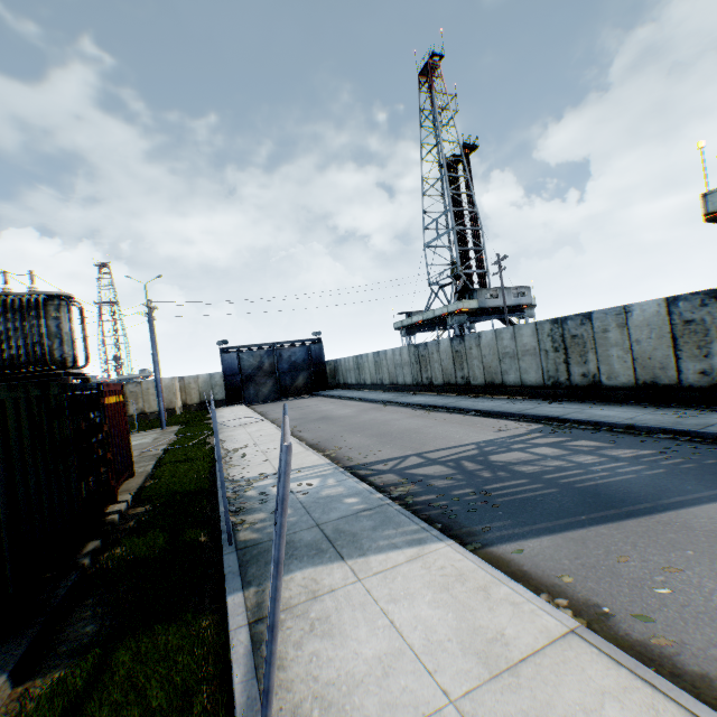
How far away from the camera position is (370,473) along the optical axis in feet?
30.3

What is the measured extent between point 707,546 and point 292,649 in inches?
202

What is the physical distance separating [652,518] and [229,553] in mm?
6396

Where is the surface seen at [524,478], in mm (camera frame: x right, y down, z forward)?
(3471, 2513, 7480)

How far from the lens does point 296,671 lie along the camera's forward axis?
10.5 feet

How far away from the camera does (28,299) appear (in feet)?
40.1

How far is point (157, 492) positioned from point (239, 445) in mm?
5180

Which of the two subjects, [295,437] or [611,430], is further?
[295,437]

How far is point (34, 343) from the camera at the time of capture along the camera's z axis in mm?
12203

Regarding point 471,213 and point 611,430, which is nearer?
point 611,430

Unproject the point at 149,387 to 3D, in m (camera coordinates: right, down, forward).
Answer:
(-18.41, 2.52, 31.59)

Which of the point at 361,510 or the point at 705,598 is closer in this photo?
the point at 705,598

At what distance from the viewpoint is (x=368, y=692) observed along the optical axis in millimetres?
2906

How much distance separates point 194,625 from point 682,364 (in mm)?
14100

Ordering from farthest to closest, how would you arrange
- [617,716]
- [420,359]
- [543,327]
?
1. [420,359]
2. [543,327]
3. [617,716]

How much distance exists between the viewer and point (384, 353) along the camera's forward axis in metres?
29.5

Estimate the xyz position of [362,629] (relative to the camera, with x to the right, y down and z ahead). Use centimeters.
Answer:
(4, 272, 361)

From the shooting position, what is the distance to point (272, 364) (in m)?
39.2

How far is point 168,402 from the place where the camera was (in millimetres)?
32094

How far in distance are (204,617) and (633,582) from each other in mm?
4983

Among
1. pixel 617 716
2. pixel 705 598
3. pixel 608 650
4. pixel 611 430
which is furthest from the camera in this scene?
pixel 611 430

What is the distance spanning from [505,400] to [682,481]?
10.4m

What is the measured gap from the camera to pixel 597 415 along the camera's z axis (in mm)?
11430
